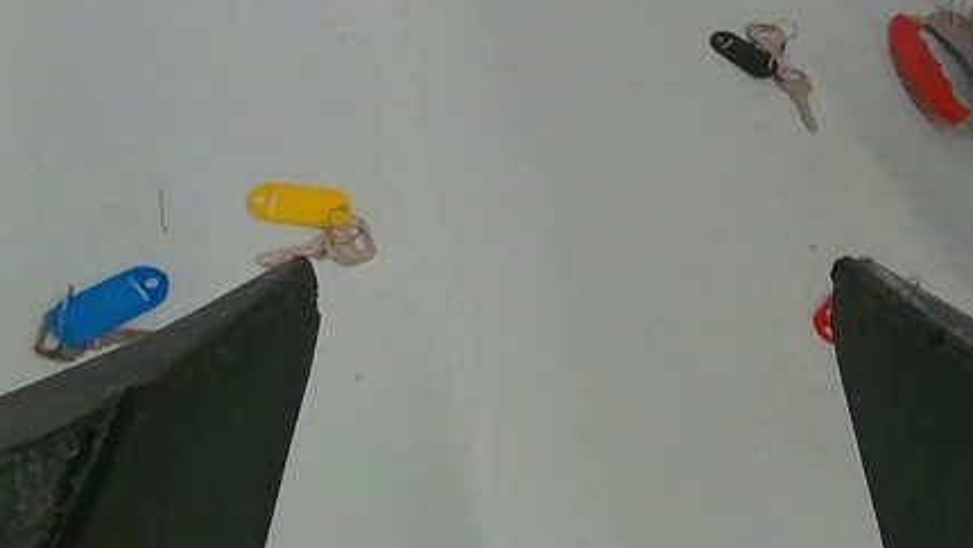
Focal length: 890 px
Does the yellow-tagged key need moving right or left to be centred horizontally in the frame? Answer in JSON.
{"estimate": "right"}
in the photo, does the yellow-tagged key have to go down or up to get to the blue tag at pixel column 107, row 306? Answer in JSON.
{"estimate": "down"}
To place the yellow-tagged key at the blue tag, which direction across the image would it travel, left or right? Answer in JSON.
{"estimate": "left"}
